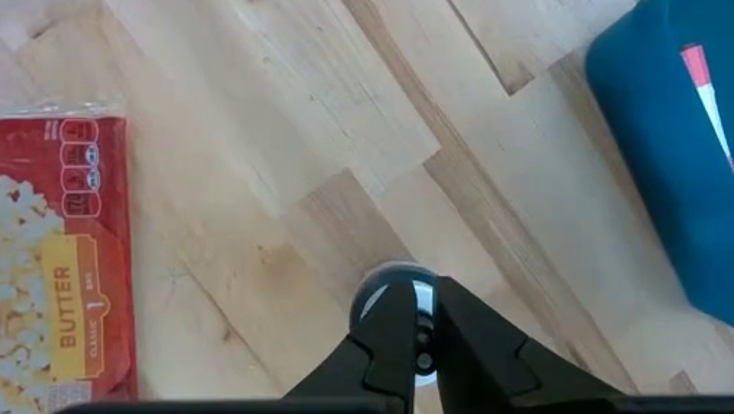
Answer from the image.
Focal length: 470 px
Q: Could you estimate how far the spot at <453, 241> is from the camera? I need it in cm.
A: 23.5 cm
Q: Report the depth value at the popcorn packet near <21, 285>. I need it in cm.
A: 19.7 cm
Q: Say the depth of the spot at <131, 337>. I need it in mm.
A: 206 mm
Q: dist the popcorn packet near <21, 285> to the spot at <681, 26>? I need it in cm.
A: 33.8 cm
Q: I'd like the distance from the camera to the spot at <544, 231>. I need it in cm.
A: 24.1 cm
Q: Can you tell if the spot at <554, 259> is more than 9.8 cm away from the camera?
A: yes
